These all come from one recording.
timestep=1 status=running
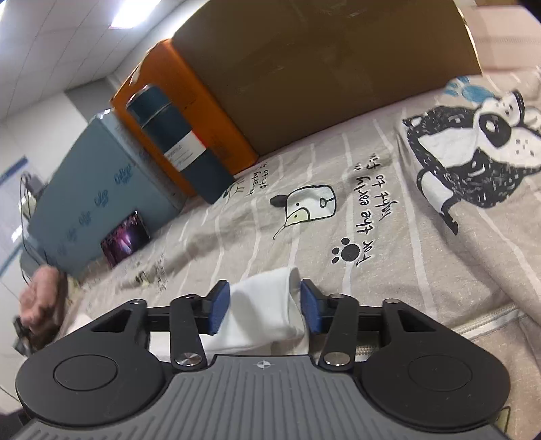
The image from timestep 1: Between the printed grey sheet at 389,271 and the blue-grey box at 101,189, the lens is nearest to the printed grey sheet.
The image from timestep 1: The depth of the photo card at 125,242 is 0.49 m.
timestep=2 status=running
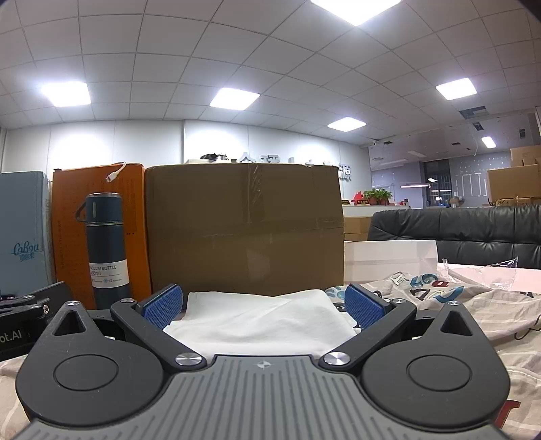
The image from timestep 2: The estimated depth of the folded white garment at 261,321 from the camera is 0.30 m.
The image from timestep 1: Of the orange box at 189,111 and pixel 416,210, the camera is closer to pixel 416,210.
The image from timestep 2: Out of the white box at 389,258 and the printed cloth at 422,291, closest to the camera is the printed cloth.
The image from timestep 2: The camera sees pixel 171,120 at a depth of 3.68 m.
